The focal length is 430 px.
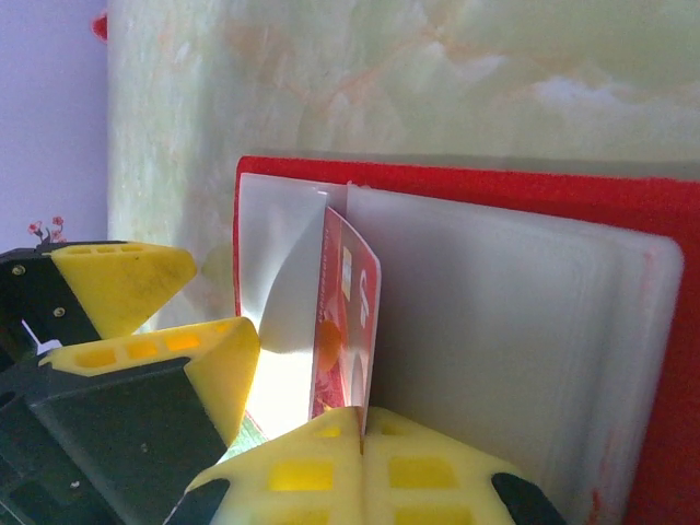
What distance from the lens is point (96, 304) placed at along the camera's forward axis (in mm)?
207

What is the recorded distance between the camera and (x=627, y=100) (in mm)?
63

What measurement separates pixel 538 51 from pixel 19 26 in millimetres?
620

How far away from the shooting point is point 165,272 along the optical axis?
221 millimetres

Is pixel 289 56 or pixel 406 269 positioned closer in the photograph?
pixel 406 269

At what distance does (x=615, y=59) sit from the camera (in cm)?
6.4

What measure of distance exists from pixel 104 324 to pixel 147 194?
148mm

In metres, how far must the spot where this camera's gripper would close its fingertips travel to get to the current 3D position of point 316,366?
0.04

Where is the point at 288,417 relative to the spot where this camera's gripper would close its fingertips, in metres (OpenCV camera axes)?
(-0.024, 0.017, 0.055)

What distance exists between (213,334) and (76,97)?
54.4cm

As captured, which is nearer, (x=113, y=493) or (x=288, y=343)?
(x=113, y=493)

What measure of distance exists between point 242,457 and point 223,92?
0.554 feet

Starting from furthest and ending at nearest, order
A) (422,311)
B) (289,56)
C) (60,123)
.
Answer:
(60,123), (289,56), (422,311)

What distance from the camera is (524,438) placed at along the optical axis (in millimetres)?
74

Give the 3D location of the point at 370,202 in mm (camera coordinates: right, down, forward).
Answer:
(4, -15, 104)

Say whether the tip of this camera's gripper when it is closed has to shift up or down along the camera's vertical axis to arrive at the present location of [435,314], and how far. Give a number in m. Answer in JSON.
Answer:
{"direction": "up", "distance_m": 0.026}

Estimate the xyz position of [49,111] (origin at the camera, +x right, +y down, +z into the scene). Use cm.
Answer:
(-37.4, -18.8, 51.9)

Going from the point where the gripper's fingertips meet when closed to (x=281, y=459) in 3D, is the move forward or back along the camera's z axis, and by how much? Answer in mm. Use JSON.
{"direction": "back", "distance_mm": 23}

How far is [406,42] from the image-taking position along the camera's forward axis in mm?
99

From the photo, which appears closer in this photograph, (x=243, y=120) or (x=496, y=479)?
(x=496, y=479)

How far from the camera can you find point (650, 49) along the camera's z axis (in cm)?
6.0

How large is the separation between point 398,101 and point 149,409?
0.340ft

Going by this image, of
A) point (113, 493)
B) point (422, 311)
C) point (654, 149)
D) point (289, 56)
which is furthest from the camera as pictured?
point (289, 56)

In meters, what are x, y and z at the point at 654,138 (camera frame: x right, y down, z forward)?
(0.043, -0.018, 0.060)

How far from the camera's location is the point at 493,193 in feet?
0.26

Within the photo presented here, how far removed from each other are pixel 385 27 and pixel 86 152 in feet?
1.91

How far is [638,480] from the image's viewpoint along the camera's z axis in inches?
2.39
